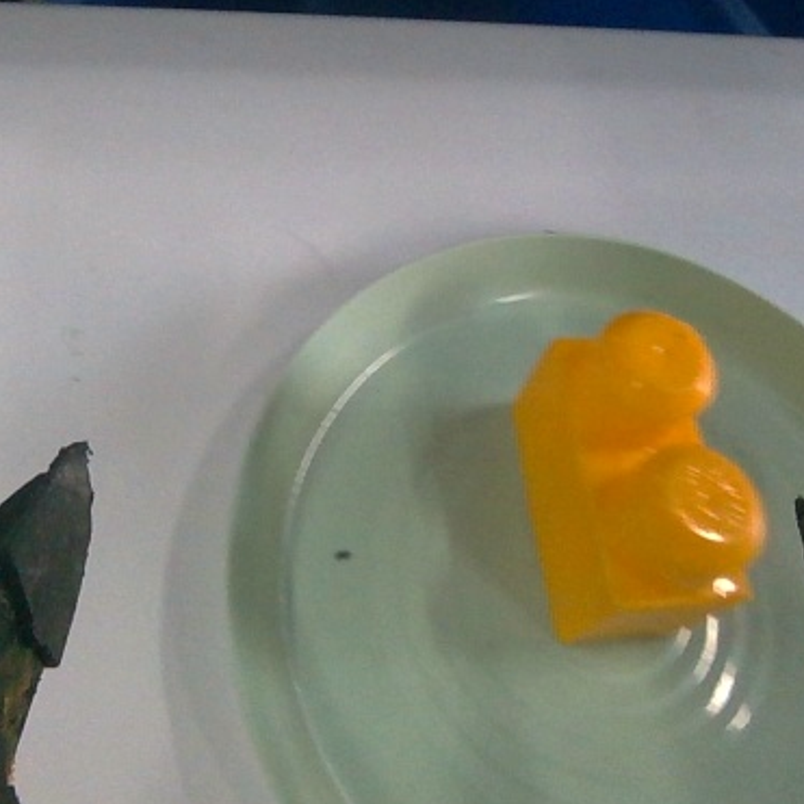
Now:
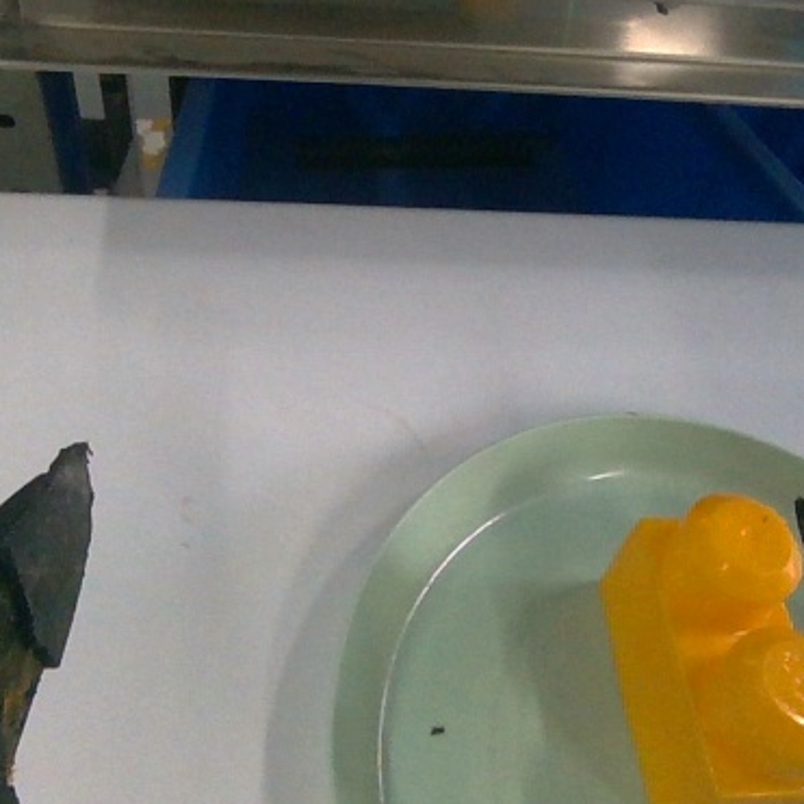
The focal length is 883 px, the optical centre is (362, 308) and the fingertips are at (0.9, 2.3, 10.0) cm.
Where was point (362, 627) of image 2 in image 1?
[262, 458]
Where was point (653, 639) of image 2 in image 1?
[563, 458]
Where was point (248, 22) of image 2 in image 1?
out of view
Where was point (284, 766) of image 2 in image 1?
[183, 596]
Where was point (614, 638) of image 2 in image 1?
[525, 458]
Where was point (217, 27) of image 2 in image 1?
out of view
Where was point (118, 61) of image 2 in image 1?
out of view
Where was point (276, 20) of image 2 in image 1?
out of view
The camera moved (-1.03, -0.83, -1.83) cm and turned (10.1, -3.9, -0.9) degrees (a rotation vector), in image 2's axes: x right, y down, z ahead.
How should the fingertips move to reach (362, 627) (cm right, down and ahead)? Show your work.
Same point in image 1: (262, 458)
Lens distortion: small
Corrected for the turn = (262, 458) rotated by (-10.1, 3.9, 0.9) degrees = (316, 622)
Disparity in x = 316 - 362 = -46 px
Pixels from centre = 316 - 362 = -46 px
Depth = (focal length * move right - pixels from centre * move ahead) / disparity = (883 * (-1.03) - (-46) * (-1.83)) / (-46) = (-909.49 - 84.18) / (-46) = -993.67 / (-46) = 21.6 cm
Right of the camera = (x - centre x) * depth / focal length = (362 - 362) * 21.6 / 883 = 0.0 cm
Down from the camera = (y - centre y) * depth / focal length = (627 - 308) * 21.6 / 883 = 7.8 cm
From the fingertips = (right, down, depth) - fingertips = (0.0, 7.8, 21.6) - (0.9, 2.3, 10.0) = (-0.9, 5.5, 11.6) cm
Is that point where the fingertips would close? no
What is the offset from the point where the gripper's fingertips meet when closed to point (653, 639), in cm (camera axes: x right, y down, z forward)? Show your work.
Same point in image 1: (563, 458)
Lens distortion: small, but there's too little parallax to triangulate reliably
Depth: about 19.7 cm
Right of the camera = (x - centre x) * depth / focal length = (653 - 362) * 19.7 / 883 = 6.5 cm
Down from the camera = (y - centre y) * depth / focal length = (639 - 308) * 19.7 / 883 = 7.4 cm
From the fingertips = (right, down, depth) - fingertips = (6.5, 7.4, 19.7) - (0.9, 2.3, 10.0) = (5.6, 5.1, 9.7) cm
Is that point where the fingertips would close? no
